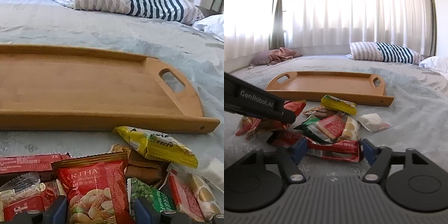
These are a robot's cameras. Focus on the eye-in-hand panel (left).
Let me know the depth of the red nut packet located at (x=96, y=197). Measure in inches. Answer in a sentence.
The red nut packet located at (x=96, y=197) lies at roughly 5.8 in from the camera.
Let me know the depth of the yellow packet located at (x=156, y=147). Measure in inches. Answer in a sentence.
The yellow packet located at (x=156, y=147) lies at roughly 9.2 in from the camera.
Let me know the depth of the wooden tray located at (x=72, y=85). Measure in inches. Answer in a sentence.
The wooden tray located at (x=72, y=85) lies at roughly 14.2 in from the camera.
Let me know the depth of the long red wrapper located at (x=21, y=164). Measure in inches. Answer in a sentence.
The long red wrapper located at (x=21, y=164) lies at roughly 8.1 in from the camera.
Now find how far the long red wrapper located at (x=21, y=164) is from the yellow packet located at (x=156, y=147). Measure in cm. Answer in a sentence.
Going straight from the yellow packet located at (x=156, y=147) to the long red wrapper located at (x=21, y=164) covers 12.9 cm.
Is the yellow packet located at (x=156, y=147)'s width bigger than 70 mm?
Nope.
